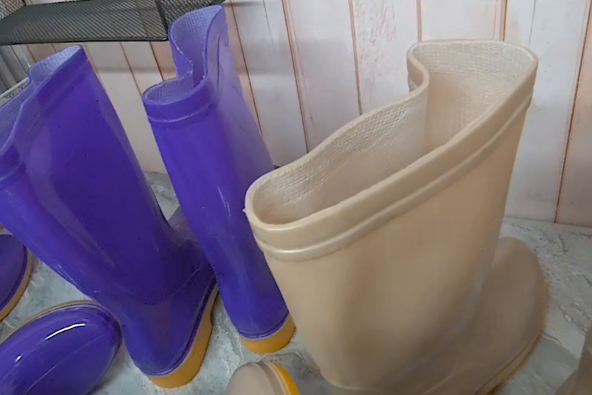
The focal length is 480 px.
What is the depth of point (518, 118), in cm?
21.8
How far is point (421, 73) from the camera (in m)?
0.24
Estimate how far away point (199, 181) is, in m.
0.33
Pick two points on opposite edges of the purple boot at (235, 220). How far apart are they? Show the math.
True span ≈ 28.9 cm
Opposite edges: (172, 23), (277, 350)
Span in pixels = √((277 − 172)² + (350 − 23)²) = 343 px
